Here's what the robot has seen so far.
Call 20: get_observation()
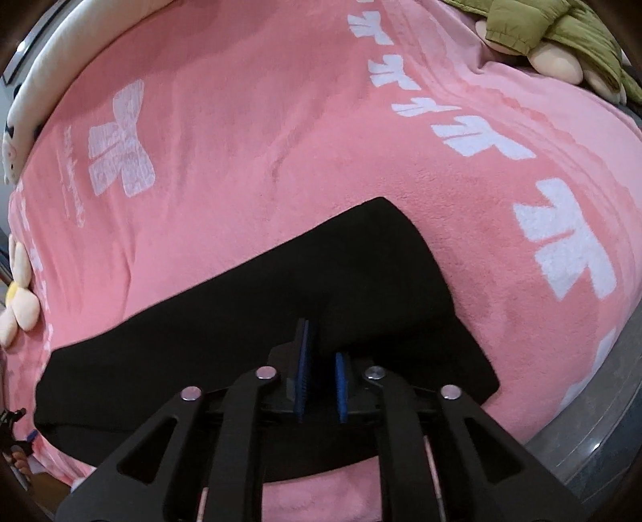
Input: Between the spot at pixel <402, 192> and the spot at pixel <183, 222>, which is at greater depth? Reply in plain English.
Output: Between the spot at pixel <402, 192> and the spot at pixel <183, 222>, the more distant from the lens is the spot at pixel <183, 222>.
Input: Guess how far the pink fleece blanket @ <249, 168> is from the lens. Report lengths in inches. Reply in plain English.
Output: Measured from the camera, the pink fleece blanket @ <249, 168> is 13.4in away.
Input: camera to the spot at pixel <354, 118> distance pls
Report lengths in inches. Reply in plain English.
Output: The spot at pixel <354, 118> is at a depth of 13.1in.
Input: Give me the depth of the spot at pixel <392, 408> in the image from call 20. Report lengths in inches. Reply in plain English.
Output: The z-distance from the camera to the spot at pixel <392, 408> in the image from call 20 is 2.4in.
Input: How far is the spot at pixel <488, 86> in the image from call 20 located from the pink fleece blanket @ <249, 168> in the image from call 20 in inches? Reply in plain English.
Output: The 3D distance between the spot at pixel <488, 86> in the image from call 20 and the pink fleece blanket @ <249, 168> in the image from call 20 comes to 18.4in.
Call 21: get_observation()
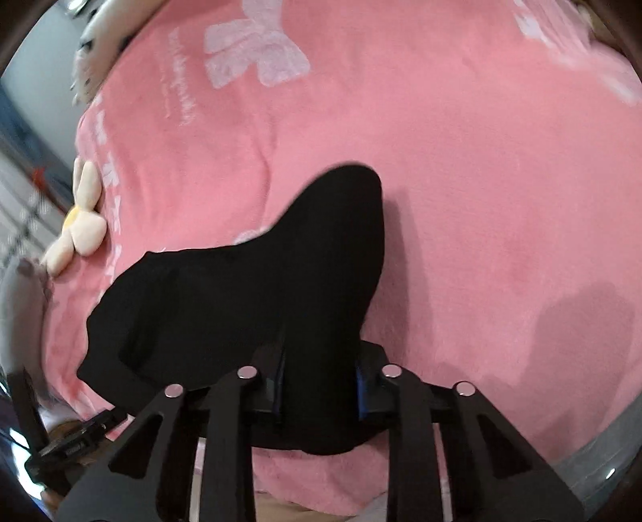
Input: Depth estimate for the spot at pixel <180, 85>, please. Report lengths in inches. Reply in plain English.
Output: The distance from the camera to the spot at pixel <180, 85> is 15.7in.
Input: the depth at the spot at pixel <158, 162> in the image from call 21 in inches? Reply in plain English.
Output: The depth at the spot at pixel <158, 162> in the image from call 21 is 18.4in.
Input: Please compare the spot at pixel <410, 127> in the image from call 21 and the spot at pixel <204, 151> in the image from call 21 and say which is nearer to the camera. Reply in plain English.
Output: Looking at the spot at pixel <410, 127> in the image from call 21 and the spot at pixel <204, 151> in the image from call 21, the camera sits closer to the spot at pixel <410, 127> in the image from call 21.
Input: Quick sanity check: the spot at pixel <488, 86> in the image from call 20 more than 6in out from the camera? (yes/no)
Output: yes
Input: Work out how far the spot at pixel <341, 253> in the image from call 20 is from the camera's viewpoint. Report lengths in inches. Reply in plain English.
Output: The spot at pixel <341, 253> in the image from call 20 lies at roughly 5.9in from the camera.
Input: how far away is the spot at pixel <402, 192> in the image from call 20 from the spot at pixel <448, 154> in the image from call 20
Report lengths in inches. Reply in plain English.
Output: The real-world distance between the spot at pixel <448, 154> in the image from call 20 and the spot at pixel <402, 192> in the image from call 20 is approximately 2.7in.
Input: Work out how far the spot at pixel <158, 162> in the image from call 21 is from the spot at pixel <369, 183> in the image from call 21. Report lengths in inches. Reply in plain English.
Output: The 3D distance between the spot at pixel <158, 162> in the image from call 21 and the spot at pixel <369, 183> in the image from call 21 comes to 22.1in.
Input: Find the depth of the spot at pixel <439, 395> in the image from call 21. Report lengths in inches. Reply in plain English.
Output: Along the camera's viewing axis, the spot at pixel <439, 395> in the image from call 21 is 2.8in out.
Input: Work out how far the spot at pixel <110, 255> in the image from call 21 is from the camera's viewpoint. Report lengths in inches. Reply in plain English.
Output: From where the picture was taken, the spot at pixel <110, 255> in the image from call 21 is about 23.2in away.
